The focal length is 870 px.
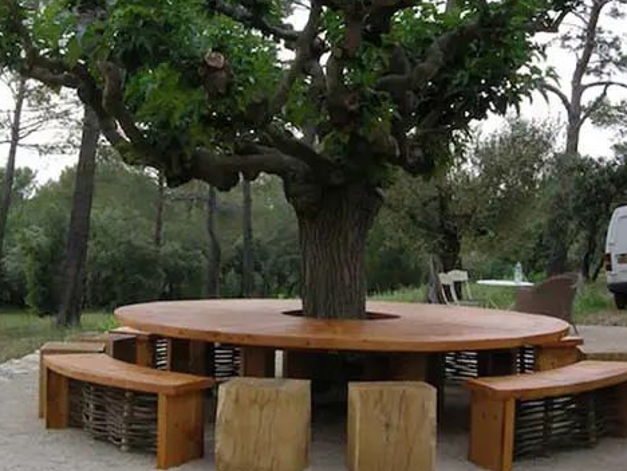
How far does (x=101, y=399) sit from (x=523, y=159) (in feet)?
36.7

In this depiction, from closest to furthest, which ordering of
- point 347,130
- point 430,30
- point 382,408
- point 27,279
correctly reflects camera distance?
point 382,408
point 347,130
point 430,30
point 27,279

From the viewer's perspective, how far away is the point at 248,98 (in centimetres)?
443

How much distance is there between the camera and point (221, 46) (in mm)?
4378

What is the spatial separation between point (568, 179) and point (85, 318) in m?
9.42

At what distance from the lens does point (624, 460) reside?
4.43m

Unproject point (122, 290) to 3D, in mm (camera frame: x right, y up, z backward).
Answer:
(-5639, -1625, -25728)

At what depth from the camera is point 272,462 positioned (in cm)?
385

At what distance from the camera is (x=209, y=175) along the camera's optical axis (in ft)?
16.4

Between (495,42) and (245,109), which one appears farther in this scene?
(495,42)

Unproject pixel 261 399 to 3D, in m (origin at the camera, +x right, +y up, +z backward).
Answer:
(-0.23, -0.73, -3.87)

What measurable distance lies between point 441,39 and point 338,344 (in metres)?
2.23

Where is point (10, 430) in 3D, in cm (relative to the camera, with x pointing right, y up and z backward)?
(-171, -109, -492)

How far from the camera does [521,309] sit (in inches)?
335

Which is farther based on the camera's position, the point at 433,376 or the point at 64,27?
the point at 433,376

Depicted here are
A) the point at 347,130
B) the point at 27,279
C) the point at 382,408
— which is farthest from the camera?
the point at 27,279

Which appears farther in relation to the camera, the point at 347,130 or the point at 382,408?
the point at 347,130

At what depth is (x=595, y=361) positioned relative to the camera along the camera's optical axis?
17.5 ft

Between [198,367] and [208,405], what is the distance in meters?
0.34

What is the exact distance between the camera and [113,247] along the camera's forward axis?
82.2ft

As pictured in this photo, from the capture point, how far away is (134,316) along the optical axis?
5.36 meters

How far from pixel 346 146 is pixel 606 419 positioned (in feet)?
7.22

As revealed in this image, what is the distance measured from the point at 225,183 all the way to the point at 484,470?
2.16m
